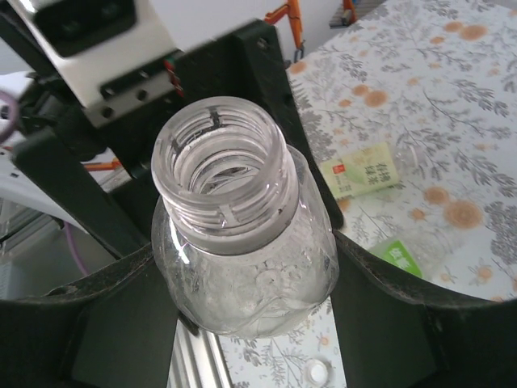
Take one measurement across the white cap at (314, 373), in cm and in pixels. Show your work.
Actual span: about 2.9 cm
Edge pixels: (304, 373), (328, 373)
Apparent span = 328 - 304 = 24 px
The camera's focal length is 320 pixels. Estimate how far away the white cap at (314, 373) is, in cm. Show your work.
Depth = focal length * actual span / apparent span = 320 * 2.9 / 24 = 38.7 cm
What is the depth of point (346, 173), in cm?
45.6
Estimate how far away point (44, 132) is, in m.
0.144
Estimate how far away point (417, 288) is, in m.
0.077
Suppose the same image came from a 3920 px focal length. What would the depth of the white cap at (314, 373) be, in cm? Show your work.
Depth = focal length * actual span / apparent span = 3920 * 2.9 / 24 = 473.7 cm
